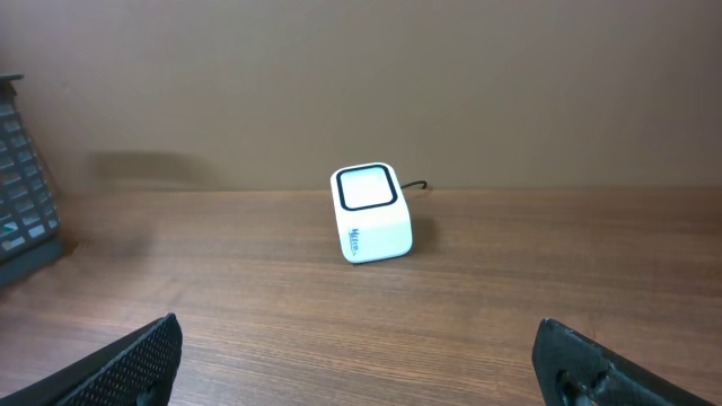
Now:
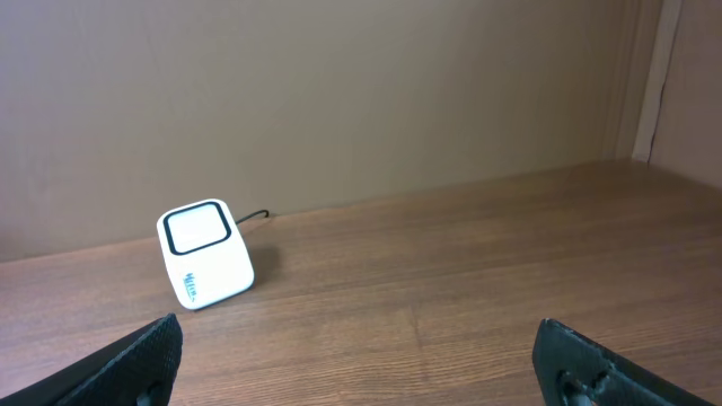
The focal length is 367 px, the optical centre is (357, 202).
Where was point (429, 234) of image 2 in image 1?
[614, 238]
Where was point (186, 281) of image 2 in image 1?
[351, 235]
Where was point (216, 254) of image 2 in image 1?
[380, 215]
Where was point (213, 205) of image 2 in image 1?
[382, 169]
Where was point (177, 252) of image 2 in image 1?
[347, 207]
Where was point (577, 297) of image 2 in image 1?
out of view
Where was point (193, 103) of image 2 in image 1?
[374, 68]
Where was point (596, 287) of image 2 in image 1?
out of view
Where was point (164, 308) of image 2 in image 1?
[326, 255]
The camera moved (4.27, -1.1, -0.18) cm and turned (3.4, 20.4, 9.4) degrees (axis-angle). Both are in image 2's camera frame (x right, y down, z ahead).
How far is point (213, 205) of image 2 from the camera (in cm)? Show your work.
In image 1: (382, 169)
Lens distortion: small
Corrected for the turn = (382, 169) rotated by (-3.4, -20.4, -9.4) degrees = (245, 197)
Shift in x = 245 - 213 = 32 px
Pixels from centre = 245 - 357 = -112 px
Depth = (focal length * move right - pixels from centre * move ahead) / shift = (367 * 4.27 - (-112) * (-0.18)) / 32 = (1567.09 - 20.16) / 32 = 1546.93 / 32 = 48.3 cm
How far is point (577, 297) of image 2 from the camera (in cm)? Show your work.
In image 1: out of view, so can't triangulate
Depth by eye ≈ 36.6 cm
